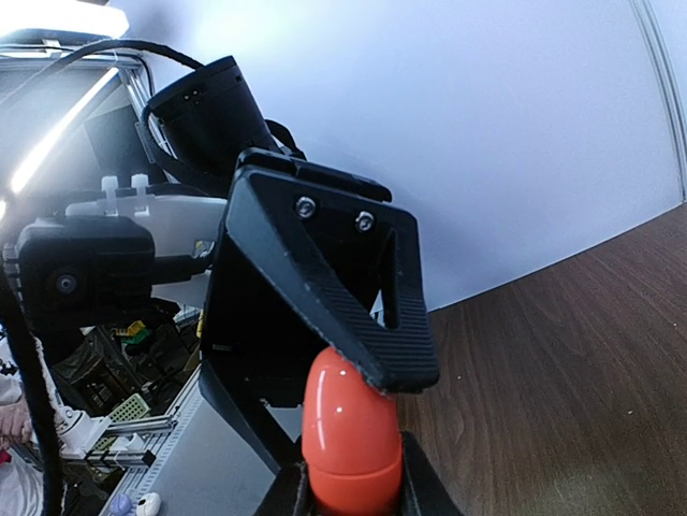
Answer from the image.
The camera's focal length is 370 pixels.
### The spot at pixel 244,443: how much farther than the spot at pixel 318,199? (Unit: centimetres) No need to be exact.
44 centimetres

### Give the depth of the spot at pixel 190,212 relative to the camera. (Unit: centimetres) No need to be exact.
13 centimetres

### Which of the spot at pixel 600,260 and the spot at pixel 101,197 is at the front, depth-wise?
the spot at pixel 101,197

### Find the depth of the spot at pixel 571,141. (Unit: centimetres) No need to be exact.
58 centimetres

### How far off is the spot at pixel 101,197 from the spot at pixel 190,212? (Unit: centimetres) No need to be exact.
4 centimetres

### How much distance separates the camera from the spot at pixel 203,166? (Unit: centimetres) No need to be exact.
18 centimetres

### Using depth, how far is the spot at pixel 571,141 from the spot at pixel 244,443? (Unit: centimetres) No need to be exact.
81 centimetres

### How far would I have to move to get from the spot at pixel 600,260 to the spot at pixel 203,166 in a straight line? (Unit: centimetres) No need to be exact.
64 centimetres

